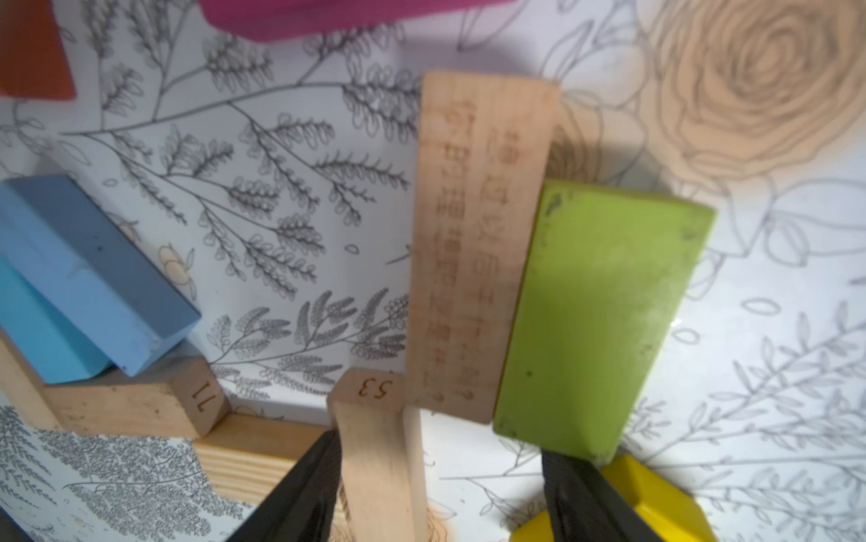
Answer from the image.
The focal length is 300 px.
Lengthwise, the long engraved tan block at pixel (473, 243) comes in at around 7.4 cm.
The long engraved tan block at pixel (473, 243) measures 2.4 cm across.
The long engraved tan block at pixel (473, 243) appears at a camera distance of 6.3 cm.
The z-distance from the camera to the green block at pixel (595, 319) is 6.2 cm.
